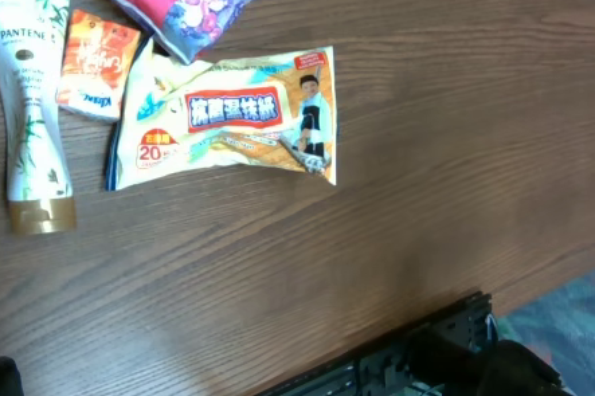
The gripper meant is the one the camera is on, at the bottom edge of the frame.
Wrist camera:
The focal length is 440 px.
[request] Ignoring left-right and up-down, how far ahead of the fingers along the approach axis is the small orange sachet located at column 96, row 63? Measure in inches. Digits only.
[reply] 12
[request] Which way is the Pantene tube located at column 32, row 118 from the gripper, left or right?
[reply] left
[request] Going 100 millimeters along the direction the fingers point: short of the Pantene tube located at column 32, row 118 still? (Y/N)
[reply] Y.
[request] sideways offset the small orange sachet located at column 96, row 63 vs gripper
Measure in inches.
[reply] left 5
